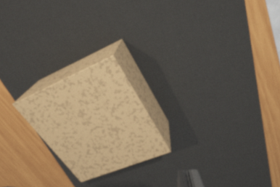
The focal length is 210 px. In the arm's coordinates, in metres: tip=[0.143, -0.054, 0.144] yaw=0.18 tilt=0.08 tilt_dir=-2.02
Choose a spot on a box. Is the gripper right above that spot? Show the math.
Box: pixel (98, 113)
Spot straight below the gripper: (169, 63)
Error right in the picture ≈ -0.087 m
Error up in the picture ≈ -0.037 m
Picture right, in the arm's axes = (cos(yaw), sin(yaw)) = (cos(0.18), sin(0.18)) = (0.984, 0.179)
Picture up, in the arm's axes = (-sin(yaw), cos(yaw)) = (-0.179, 0.984)
Move = error right · picture right + error up · picture up = -0.087 · (0.984, 0.179) + (-0.037) · (-0.179, 0.984) = (-0.079, -0.052) m
Target = tip + move = (0.143, -0.054) + (-0.079, -0.052) = (0.064, -0.106) m
Distance to move = √((-0.079)² + (-0.052)²) = 0.095 m
Lined up (within 0.02 m)? 0.095 ≥ 0.02, so no
